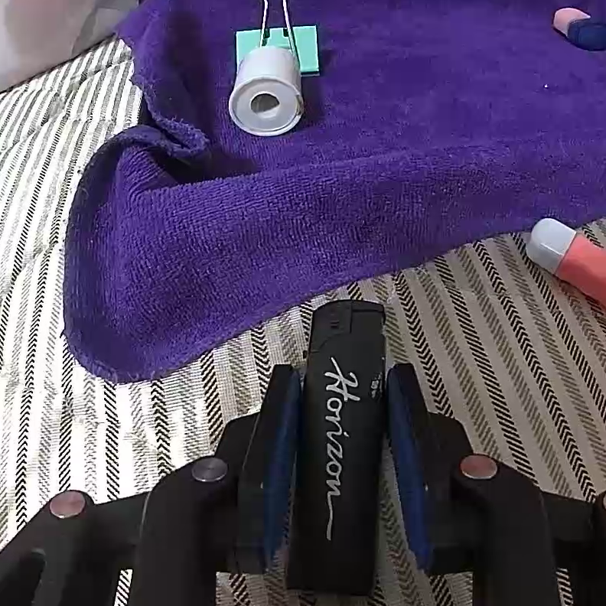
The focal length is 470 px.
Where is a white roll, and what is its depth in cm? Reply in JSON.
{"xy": [265, 103], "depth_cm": 18.3}
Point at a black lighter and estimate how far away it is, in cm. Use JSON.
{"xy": [333, 539], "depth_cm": 9.4}
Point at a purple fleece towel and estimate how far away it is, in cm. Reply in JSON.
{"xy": [456, 121], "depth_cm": 19.9}
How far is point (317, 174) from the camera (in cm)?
12.6
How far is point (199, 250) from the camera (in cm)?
12.3
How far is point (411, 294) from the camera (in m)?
0.15
